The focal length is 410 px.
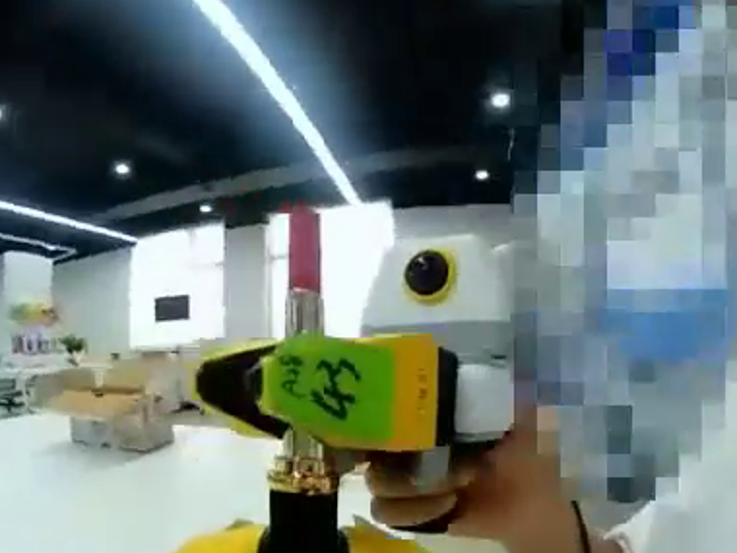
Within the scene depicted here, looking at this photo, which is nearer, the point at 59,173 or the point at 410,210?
the point at 59,173

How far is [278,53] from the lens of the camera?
106.18 inches

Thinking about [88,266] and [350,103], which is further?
[88,266]

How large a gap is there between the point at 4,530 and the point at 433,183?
522.4 centimetres

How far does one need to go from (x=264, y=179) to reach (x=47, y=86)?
8.874 ft

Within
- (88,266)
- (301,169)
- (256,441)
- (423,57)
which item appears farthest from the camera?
(88,266)

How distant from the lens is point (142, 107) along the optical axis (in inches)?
116.38

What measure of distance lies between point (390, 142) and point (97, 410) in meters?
4.01

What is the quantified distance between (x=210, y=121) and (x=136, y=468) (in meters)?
3.50

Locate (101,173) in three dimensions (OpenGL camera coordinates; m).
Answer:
(-2.920, 1.270, -3.811)

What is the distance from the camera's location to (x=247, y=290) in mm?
5316

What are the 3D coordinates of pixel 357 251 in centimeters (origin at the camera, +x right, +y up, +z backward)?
(-13.3, 32.3, -526.8)

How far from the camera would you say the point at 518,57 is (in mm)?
2821

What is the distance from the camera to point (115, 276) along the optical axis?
18.201ft

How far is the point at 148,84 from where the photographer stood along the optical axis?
2.69m

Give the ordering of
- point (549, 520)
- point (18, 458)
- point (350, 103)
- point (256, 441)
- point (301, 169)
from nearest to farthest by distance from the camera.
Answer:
1. point (549, 520)
2. point (18, 458)
3. point (256, 441)
4. point (350, 103)
5. point (301, 169)

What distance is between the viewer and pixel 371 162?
173.53 inches

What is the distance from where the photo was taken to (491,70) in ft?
9.93

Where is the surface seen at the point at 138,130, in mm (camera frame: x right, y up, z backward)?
(-2091, 1460, -3272)

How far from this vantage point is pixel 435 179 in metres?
4.97

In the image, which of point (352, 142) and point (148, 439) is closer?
point (148, 439)

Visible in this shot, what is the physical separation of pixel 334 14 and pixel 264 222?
357.7 centimetres

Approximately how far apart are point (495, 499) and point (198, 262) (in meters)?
5.86
